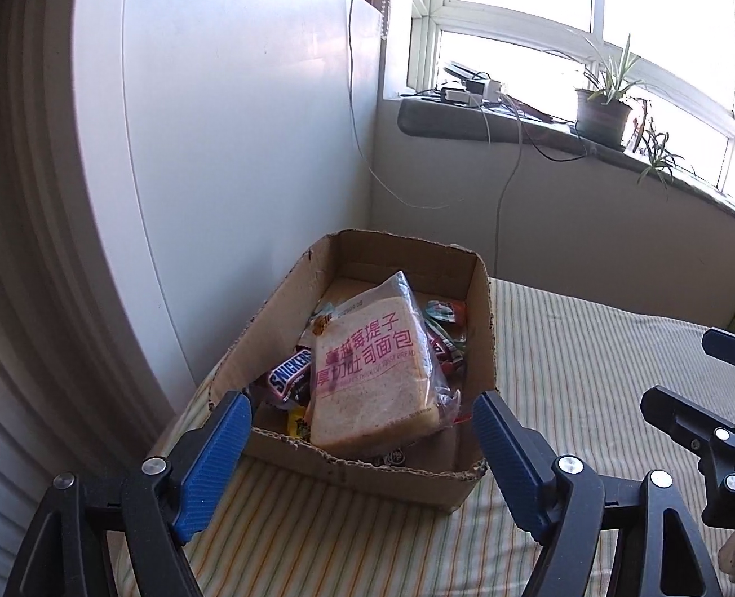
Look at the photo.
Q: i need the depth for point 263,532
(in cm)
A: 17.2
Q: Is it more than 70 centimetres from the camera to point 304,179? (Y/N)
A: N.
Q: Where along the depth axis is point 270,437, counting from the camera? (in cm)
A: 16.9
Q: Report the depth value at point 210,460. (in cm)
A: 7.6
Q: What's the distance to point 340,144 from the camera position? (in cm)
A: 52.2
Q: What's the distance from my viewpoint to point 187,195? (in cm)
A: 22.8
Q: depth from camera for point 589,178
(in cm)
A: 60.7
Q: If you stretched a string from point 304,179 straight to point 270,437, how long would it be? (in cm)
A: 34.7
